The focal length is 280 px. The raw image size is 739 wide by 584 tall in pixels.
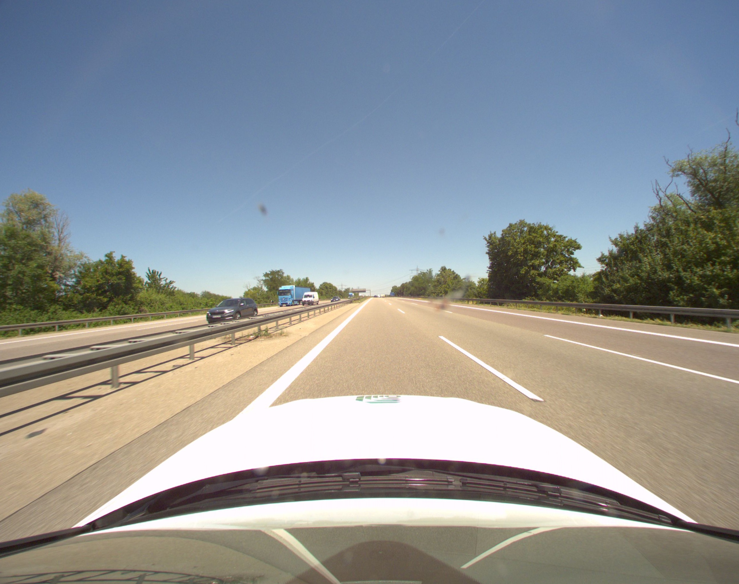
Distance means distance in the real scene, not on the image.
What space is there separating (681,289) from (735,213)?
7.31 m

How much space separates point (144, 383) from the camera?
5.01 m

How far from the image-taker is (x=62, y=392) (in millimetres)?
4711

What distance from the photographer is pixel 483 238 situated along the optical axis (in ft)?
123

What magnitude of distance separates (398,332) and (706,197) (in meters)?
24.3

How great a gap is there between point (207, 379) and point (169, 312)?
31.2m

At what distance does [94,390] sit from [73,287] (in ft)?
111

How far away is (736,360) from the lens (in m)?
5.94

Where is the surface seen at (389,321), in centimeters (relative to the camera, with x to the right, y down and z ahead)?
(83, 169, 1541)

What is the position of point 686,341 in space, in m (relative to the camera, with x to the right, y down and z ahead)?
(9.28, 1.50, 8.24)

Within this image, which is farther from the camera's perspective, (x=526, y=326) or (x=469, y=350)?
(x=526, y=326)

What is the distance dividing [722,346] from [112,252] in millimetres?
41752

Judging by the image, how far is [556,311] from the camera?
1951cm

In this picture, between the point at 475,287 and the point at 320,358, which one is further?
the point at 475,287

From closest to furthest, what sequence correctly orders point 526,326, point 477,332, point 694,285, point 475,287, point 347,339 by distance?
point 347,339 → point 477,332 → point 526,326 → point 694,285 → point 475,287

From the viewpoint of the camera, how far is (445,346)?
7792 millimetres

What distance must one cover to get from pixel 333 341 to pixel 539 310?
19.1m

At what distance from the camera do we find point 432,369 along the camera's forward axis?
5571mm

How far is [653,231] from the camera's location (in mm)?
16824

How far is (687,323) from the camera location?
12.4m

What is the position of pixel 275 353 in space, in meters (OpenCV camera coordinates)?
(-2.61, 1.63, 7.25)

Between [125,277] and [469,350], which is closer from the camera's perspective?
[469,350]

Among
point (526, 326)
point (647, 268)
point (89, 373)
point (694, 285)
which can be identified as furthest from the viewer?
point (647, 268)
